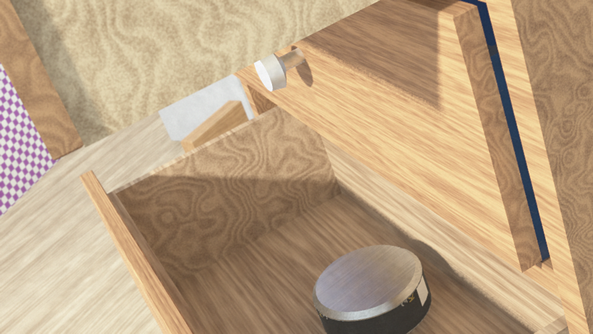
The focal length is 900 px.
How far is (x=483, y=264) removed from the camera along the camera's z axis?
24.27 inches

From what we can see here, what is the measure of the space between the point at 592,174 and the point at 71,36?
0.224 meters

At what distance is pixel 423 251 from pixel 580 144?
1.141 ft

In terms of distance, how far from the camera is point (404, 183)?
515 millimetres

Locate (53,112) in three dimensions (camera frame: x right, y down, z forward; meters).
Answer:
(-0.084, -0.019, 0.313)

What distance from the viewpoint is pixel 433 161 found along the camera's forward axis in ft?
1.503

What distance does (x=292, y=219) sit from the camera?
0.842m

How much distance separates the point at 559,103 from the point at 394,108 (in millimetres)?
118

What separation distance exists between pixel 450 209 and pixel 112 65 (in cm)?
21.7

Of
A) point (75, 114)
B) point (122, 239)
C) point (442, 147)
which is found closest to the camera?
point (75, 114)

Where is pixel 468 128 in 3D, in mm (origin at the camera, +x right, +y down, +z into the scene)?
(77, -17, 402)

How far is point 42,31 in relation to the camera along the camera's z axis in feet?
0.999

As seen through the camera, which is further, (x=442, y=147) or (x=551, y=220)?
(x=442, y=147)

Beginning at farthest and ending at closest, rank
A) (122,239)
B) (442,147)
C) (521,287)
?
(122,239) → (521,287) → (442,147)

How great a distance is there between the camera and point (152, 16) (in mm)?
318

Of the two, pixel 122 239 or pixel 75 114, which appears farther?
pixel 122 239

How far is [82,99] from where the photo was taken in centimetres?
31.7

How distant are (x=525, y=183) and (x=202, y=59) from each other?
16.8 centimetres

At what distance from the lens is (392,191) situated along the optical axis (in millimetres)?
716

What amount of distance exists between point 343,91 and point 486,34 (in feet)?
0.601

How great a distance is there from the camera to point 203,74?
0.332 metres

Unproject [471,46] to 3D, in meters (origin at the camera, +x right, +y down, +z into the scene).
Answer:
(0.072, -0.050, 0.373)

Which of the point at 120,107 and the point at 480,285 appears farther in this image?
the point at 480,285
